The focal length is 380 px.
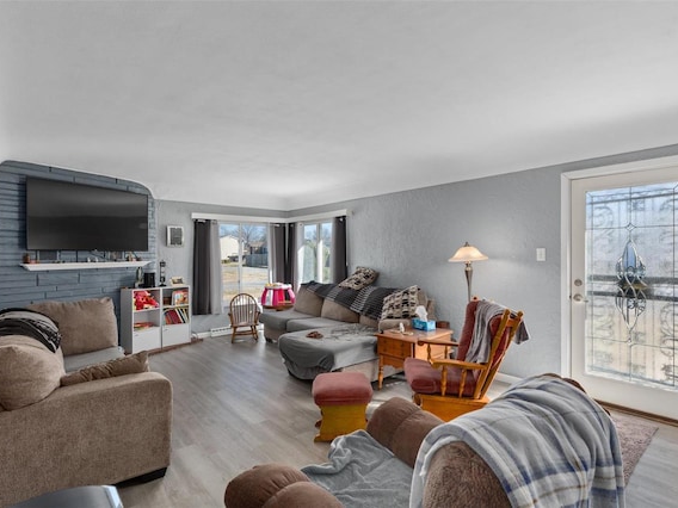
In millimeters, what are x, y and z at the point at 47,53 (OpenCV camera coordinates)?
(-1454, -1004, 1953)

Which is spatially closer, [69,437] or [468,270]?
[69,437]

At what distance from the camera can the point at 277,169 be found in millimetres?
4617

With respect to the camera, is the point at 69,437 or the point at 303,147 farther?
the point at 303,147

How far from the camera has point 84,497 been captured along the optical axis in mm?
1471

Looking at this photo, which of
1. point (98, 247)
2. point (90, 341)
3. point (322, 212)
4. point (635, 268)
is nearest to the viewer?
point (635, 268)

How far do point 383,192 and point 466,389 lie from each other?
3.18m

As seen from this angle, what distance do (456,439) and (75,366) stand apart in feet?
11.4

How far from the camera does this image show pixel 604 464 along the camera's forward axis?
0.86 meters

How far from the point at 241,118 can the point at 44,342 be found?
7.02 ft

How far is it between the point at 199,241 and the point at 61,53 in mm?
4326

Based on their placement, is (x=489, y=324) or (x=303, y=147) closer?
(x=489, y=324)

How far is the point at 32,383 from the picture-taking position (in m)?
1.97

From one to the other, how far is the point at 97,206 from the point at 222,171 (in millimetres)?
1677

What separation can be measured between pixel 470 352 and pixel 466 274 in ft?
4.58

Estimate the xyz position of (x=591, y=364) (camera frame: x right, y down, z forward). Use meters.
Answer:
(2.32, 1.01, 3.39)

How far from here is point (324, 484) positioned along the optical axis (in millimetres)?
1523

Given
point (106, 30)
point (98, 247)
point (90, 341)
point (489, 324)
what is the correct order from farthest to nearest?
1. point (98, 247)
2. point (90, 341)
3. point (489, 324)
4. point (106, 30)

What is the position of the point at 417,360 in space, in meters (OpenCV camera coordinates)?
(0.66, 0.90, 3.15)

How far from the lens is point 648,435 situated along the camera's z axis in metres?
2.71

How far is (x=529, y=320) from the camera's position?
373 cm

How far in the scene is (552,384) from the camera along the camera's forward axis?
1.01 meters

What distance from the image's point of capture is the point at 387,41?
1.80 m
